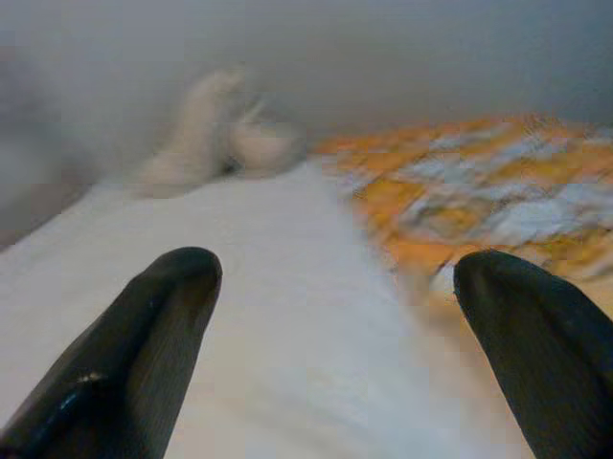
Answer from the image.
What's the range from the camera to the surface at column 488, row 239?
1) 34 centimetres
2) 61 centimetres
2) 61 centimetres
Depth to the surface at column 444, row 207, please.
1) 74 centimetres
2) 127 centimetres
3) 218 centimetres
1) 74 centimetres
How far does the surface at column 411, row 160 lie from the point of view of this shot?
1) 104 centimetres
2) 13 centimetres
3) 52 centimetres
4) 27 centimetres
1) 104 centimetres
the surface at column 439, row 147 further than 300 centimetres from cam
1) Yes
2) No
2) No
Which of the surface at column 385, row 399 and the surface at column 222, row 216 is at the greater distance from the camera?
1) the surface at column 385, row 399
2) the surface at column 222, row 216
2) the surface at column 222, row 216
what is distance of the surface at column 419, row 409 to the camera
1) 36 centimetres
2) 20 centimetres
1) 36 centimetres
